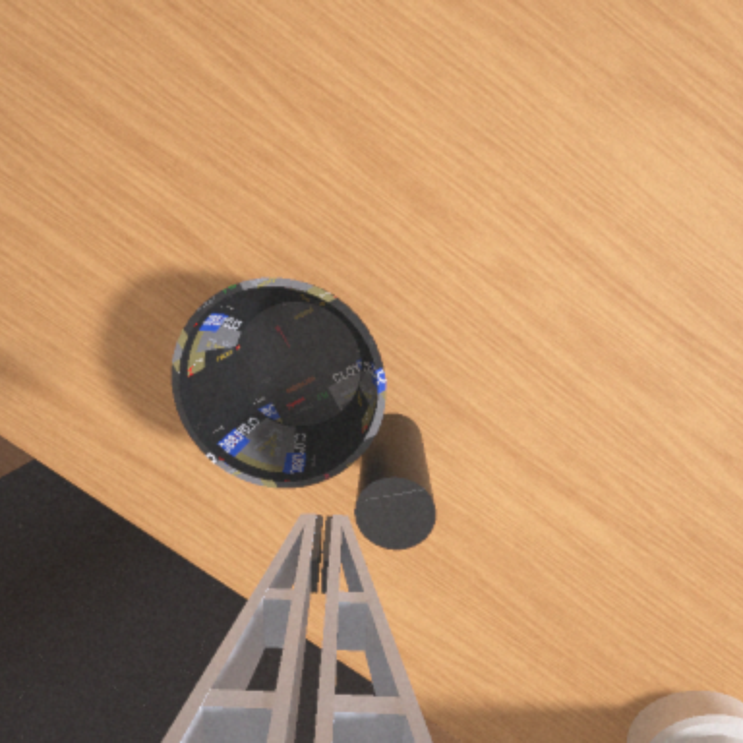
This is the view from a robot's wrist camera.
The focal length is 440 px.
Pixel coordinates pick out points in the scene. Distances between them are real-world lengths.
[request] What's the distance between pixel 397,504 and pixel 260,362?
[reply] Roughly 12 cm
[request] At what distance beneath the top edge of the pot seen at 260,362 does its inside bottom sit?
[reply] Roughly 5 cm
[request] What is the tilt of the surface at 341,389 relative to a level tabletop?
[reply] Roughly 1°
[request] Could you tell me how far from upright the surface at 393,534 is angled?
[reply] Roughly 90°
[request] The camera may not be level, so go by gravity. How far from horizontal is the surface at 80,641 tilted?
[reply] Roughly 90°
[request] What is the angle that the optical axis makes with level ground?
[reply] Roughly 76°
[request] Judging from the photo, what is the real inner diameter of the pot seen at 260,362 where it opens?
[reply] Roughly 10 cm
